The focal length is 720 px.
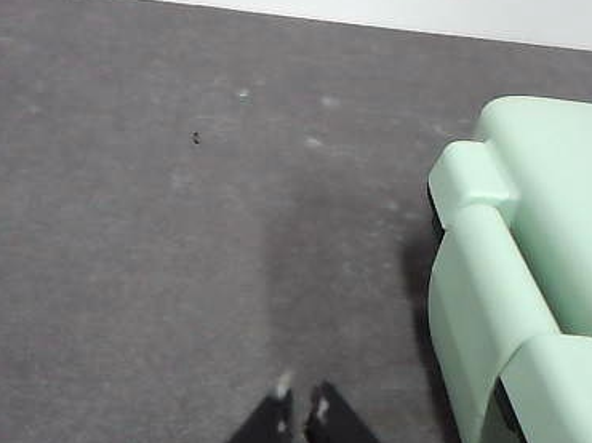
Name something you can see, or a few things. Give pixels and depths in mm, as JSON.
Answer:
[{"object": "grey table", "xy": [69, 264], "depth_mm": 333}]

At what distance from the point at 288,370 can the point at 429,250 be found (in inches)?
4.85

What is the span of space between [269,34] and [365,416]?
43.9 centimetres

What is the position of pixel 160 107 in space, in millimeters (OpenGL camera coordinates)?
(-89, 75, -484)

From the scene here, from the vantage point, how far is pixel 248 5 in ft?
2.24

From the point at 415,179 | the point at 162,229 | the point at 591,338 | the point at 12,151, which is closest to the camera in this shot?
the point at 591,338

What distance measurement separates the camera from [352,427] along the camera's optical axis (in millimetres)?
101

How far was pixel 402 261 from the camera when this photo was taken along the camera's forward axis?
0.37 meters

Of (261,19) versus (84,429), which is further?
(261,19)

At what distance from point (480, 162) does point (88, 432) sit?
0.18 meters

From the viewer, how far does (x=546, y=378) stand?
0.20m

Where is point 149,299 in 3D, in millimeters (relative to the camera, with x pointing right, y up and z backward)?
(-64, -35, -320)

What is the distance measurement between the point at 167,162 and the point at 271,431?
337 millimetres

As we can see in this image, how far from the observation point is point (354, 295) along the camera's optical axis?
342 mm

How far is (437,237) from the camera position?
0.970 feet

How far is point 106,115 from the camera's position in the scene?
46.4cm

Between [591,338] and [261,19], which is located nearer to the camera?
[591,338]

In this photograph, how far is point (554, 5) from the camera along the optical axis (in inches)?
27.55
